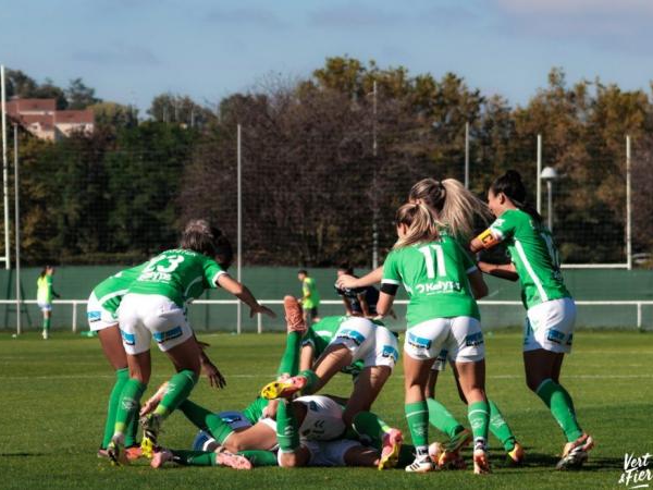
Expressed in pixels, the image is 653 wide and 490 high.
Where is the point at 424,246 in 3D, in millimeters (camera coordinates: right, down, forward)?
(690, 11, 9447)

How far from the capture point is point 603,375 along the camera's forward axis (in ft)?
65.5

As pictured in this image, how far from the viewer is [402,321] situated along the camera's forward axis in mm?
36888

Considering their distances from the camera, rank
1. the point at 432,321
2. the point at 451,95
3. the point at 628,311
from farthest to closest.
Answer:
the point at 451,95, the point at 628,311, the point at 432,321

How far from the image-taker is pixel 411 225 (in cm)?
953

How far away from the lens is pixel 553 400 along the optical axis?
9.70 meters

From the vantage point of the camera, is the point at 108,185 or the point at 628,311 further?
the point at 108,185

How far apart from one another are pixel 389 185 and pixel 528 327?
3258 cm

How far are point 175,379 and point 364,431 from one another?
4.71ft

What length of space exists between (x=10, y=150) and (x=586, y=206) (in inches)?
730

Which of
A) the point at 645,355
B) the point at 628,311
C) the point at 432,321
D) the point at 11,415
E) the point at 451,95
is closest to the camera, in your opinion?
the point at 432,321

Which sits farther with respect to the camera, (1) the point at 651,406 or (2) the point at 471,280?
(1) the point at 651,406

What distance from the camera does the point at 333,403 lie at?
10016mm

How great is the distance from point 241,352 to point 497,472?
18.3 meters

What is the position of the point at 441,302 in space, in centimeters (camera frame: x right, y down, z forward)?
(79, 39, 928)

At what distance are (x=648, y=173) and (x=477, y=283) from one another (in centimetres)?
3359

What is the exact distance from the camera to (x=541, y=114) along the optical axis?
64.2 m

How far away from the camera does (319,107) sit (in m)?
46.4

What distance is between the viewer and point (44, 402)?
1580 cm

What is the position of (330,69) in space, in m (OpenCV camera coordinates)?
(0.18, -8.20, 62.91)

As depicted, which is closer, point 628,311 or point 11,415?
point 11,415

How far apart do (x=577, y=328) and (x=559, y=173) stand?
1508 cm

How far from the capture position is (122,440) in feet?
31.9
